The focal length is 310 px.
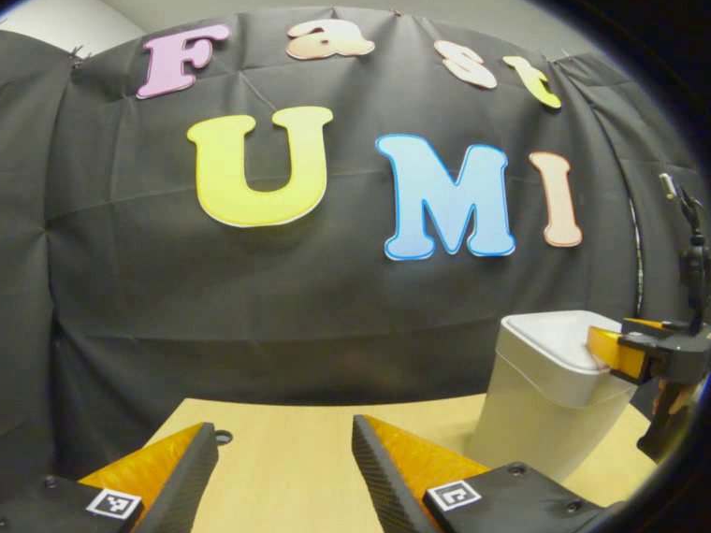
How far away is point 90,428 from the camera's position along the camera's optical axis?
545 mm

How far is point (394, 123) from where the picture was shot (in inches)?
28.00

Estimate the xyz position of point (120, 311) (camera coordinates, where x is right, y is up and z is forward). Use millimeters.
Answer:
(-591, -123, 583)

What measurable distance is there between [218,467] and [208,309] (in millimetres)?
410

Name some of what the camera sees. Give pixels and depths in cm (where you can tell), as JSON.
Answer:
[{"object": "wooden table", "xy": [279, 520], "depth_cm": 29.5}, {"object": "white desktop bin", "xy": [546, 399]}, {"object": "cable", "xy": [691, 210]}]

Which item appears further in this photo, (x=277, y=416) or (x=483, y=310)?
(x=483, y=310)

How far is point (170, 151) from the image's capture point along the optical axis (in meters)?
0.597

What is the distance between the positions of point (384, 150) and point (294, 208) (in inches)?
11.10

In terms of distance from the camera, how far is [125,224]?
1.893 feet

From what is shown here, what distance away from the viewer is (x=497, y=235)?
2.457ft

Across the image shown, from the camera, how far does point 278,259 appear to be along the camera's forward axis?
0.657 meters

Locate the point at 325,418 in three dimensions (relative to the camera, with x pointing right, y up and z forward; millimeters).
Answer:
(-51, -397, 613)

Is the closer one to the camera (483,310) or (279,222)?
(279,222)

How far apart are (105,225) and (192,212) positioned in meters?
0.258

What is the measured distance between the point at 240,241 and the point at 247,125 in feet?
1.102

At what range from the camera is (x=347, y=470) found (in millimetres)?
436

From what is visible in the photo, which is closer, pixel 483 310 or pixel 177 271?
pixel 177 271

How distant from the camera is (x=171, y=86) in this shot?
1.913ft
